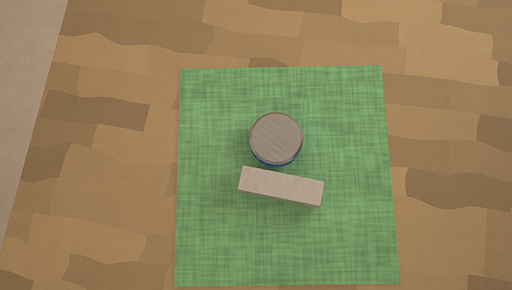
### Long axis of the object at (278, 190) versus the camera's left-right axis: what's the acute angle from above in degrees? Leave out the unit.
12

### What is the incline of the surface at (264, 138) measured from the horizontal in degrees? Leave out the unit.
0

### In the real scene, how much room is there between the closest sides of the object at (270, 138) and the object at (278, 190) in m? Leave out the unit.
0.012

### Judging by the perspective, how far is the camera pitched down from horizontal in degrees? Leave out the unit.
77

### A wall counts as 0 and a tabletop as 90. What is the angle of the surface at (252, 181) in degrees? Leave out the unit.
90

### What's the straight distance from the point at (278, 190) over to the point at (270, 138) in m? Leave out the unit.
0.083

